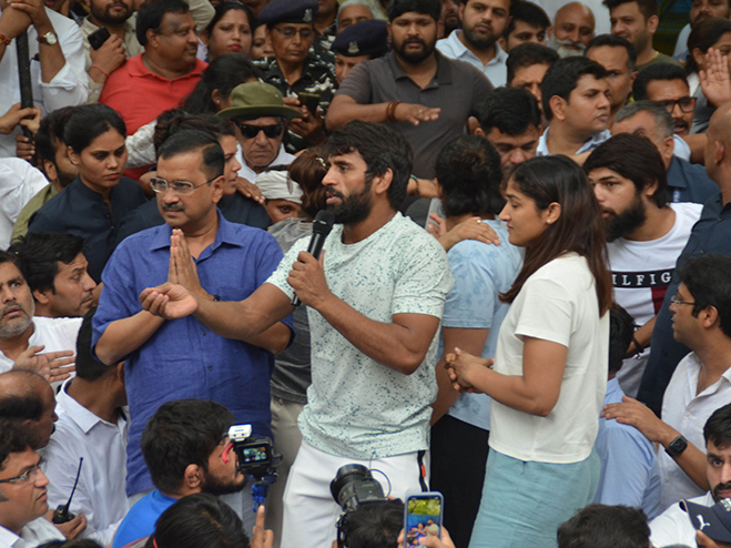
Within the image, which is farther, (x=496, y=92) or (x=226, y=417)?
(x=496, y=92)

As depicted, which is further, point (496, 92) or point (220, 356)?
point (496, 92)

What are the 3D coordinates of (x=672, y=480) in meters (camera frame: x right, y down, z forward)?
(1.15, 0.77, 6.87)

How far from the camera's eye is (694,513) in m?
5.60

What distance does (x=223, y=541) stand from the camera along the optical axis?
494 centimetres

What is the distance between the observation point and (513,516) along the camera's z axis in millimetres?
5444

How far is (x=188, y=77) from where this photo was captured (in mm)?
11811

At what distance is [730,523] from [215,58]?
7349 millimetres

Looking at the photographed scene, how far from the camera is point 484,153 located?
7.15 meters

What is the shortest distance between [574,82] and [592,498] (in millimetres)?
4466

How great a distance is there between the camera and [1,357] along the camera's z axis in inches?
309

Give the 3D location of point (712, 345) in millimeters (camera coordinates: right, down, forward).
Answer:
(1289, 266, 6828)

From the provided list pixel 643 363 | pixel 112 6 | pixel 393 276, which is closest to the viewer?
pixel 393 276

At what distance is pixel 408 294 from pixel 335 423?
559mm

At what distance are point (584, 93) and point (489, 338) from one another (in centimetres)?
334

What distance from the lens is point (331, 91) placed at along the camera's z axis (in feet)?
40.1

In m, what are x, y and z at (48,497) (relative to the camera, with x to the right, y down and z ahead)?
(-1.24, 0.87, 7.21)

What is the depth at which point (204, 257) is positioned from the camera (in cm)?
683

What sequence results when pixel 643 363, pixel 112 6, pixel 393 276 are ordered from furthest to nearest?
pixel 112 6 > pixel 643 363 > pixel 393 276

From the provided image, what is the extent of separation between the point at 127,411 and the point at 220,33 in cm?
569

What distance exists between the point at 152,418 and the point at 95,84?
239 inches

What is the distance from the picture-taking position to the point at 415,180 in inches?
370
